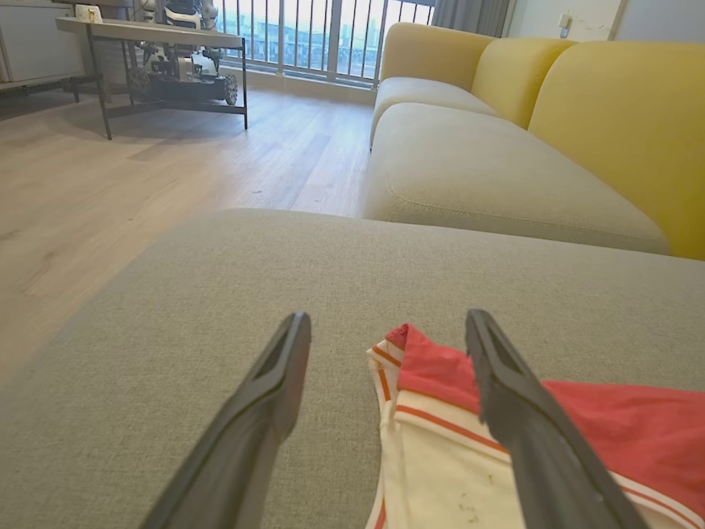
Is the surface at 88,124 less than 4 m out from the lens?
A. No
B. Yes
B
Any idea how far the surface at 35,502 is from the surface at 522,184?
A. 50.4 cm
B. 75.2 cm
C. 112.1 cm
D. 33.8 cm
B
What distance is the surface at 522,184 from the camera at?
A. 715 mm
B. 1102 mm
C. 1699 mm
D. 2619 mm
A
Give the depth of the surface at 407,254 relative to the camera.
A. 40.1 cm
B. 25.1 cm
A
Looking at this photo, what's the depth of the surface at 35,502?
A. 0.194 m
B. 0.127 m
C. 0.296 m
A
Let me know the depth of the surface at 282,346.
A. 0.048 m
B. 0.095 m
B
